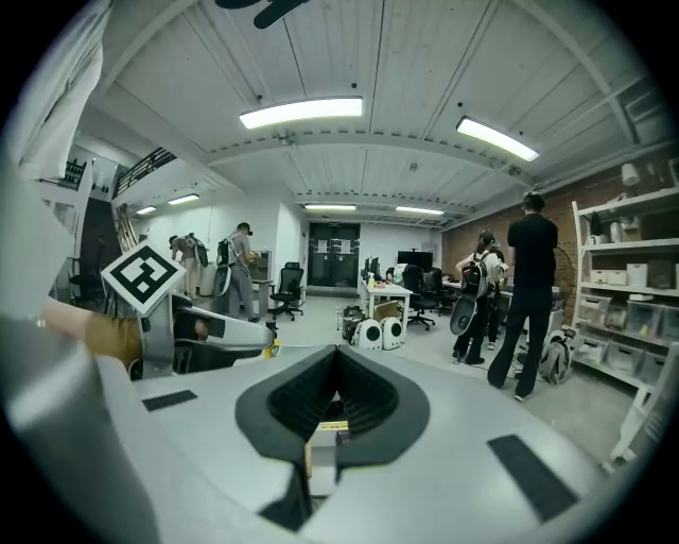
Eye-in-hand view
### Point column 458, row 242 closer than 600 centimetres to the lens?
yes

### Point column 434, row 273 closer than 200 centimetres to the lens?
no

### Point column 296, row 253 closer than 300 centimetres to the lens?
no

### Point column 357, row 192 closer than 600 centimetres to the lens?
yes

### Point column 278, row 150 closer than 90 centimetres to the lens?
no

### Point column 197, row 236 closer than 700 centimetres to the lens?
yes

